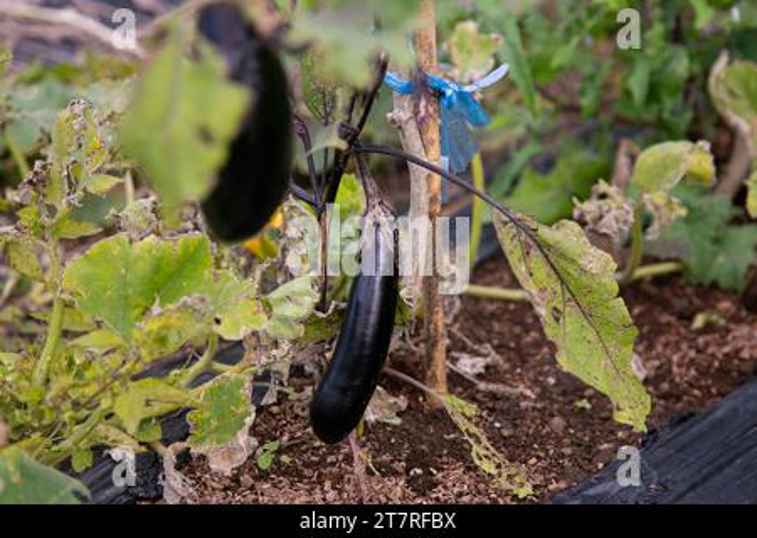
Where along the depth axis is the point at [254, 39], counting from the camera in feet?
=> 3.5
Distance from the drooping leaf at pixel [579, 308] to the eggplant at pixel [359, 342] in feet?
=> 0.6
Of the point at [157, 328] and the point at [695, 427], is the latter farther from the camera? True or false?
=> true
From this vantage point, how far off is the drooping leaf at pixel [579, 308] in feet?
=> 4.5
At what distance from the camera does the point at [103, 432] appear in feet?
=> 4.3
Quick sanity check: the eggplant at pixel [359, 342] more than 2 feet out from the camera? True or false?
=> true
